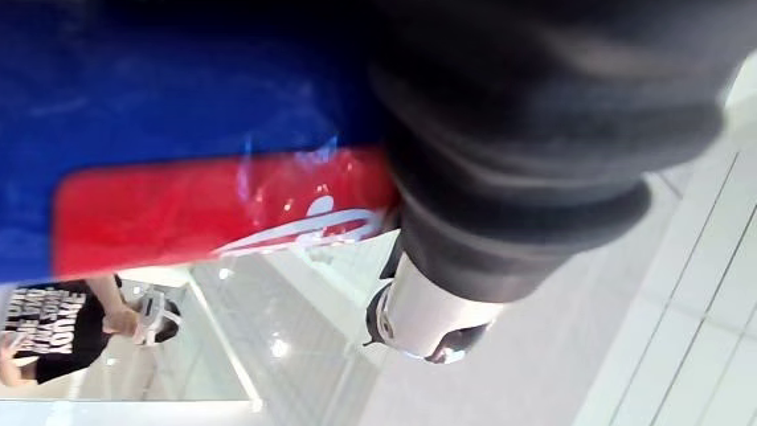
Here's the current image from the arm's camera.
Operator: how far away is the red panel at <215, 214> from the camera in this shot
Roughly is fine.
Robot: About 6 cm.
